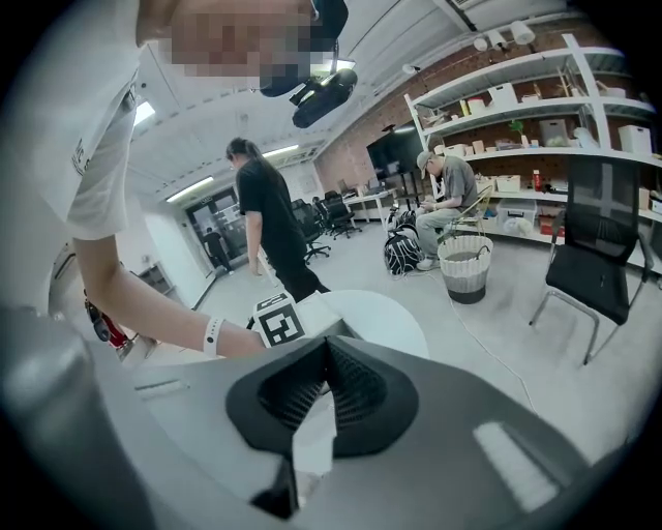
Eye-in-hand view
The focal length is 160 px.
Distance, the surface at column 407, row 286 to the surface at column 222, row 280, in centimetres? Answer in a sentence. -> Between the surface at column 407, row 286 and the surface at column 222, row 280, the distance is 504 cm.
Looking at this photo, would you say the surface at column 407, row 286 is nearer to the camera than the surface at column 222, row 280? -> yes
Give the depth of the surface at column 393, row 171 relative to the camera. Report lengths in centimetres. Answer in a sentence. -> The surface at column 393, row 171 lies at roughly 245 cm from the camera.
